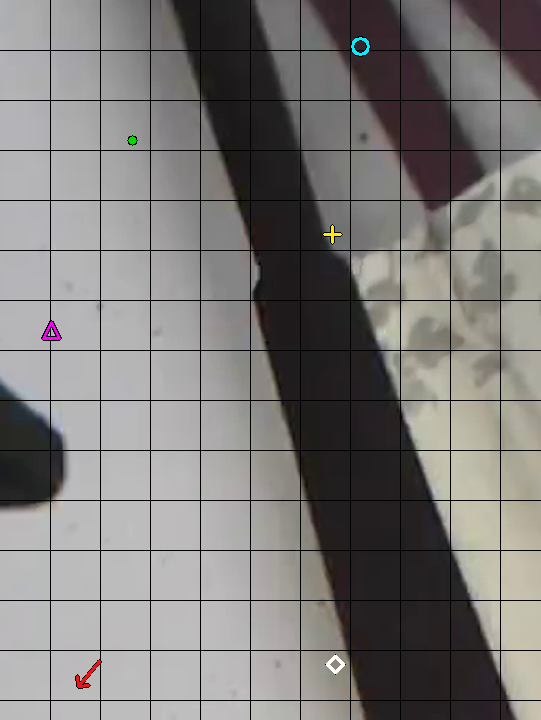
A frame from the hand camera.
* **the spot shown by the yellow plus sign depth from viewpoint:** 0.209 m
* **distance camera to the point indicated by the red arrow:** 0.202 m
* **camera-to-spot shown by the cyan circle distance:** 0.197 m
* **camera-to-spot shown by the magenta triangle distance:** 0.214 m
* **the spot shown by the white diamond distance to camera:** 0.198 m
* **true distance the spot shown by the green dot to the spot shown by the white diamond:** 0.078 m
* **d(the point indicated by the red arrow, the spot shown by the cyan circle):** 0.091 m
